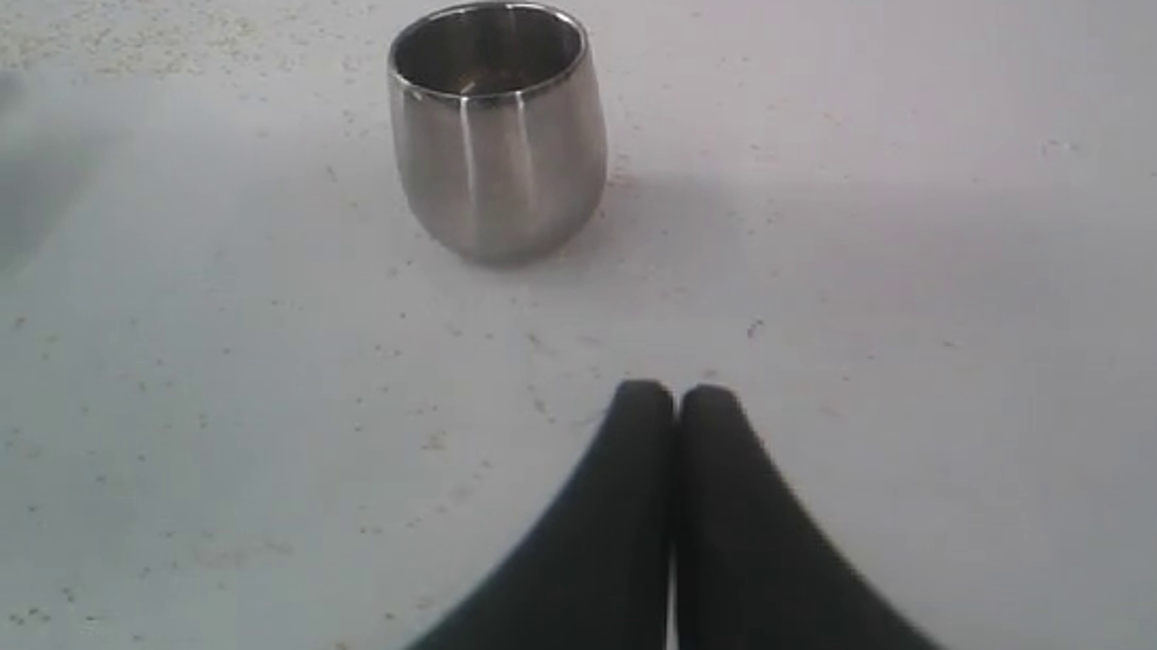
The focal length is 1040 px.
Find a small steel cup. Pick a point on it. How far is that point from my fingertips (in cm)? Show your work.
Where the fingertips would meet: at (672, 459), depth ≈ 12.0 cm
Small steel cup: at (497, 128), depth ≈ 35.0 cm
Forward = object depth - fingertip depth = 35.0 - 12.0 = 23.0 cm
Right of the fingertips ≈ -5.9 cm
Down from the fingertips ≈ -4.9 cm
Straight-line distance = √(forward² + right² + down²) = √(23.0² + (-5.9)² + (-4.9)²) = 24.2 cm
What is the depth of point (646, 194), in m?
0.42
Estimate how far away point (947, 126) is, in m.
0.46
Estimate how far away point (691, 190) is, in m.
0.43
